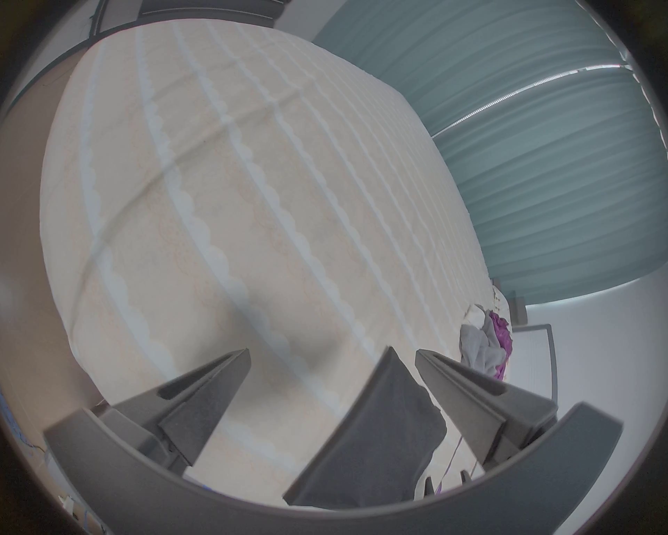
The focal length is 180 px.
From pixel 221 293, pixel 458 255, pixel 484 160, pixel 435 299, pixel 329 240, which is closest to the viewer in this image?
pixel 221 293

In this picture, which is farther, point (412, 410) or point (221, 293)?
point (412, 410)

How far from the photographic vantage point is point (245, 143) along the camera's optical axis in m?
0.159

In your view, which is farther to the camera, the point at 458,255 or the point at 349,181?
the point at 458,255

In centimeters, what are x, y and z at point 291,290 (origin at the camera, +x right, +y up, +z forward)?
(-3.9, -2.1, 16.3)

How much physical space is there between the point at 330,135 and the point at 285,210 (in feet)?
0.573

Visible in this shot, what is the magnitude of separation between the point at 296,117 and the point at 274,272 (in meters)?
0.229

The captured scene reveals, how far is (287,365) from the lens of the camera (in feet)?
0.473

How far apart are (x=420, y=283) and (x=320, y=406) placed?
0.871 feet

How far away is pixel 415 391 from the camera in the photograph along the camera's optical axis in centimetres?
23.1

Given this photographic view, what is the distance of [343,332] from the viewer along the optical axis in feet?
0.621

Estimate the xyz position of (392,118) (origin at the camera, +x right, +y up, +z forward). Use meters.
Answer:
(0.198, 0.503, 0.483)

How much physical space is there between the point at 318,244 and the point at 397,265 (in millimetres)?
146

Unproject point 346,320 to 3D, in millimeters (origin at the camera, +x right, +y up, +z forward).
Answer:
(14, -58, 194)

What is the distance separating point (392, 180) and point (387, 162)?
5.1cm

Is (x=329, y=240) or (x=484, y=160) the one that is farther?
(x=484, y=160)

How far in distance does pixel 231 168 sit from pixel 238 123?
0.231 ft

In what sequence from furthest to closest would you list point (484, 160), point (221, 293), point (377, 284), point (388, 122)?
point (484, 160), point (388, 122), point (377, 284), point (221, 293)

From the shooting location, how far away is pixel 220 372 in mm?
65

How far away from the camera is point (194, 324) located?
0.355 ft

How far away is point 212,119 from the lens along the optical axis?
5.44 inches

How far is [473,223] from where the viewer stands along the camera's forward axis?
1230mm

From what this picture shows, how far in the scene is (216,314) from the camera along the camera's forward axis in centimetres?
12.0
